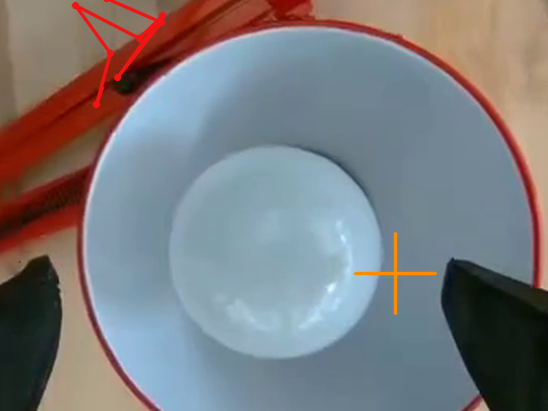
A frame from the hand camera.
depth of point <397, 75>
Somewhere near 143 millimetres.
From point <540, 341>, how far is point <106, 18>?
My estimate is 241 millimetres.
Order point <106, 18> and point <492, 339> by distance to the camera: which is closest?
point <492, 339>
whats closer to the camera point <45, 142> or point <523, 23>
point <45, 142>
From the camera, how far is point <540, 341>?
Maybe 85 millimetres.
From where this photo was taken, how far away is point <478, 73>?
Close to 279 millimetres.
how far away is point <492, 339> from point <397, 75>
About 75 millimetres.
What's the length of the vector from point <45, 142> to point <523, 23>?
Close to 246 millimetres.
